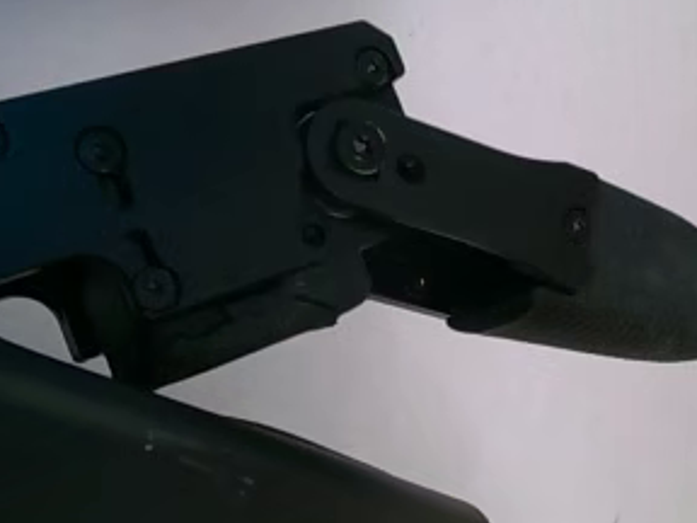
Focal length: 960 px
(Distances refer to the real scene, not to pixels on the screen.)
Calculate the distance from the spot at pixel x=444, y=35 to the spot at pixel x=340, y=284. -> 202 mm
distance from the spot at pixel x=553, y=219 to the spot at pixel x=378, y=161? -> 21 mm
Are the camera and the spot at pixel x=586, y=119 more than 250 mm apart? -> yes
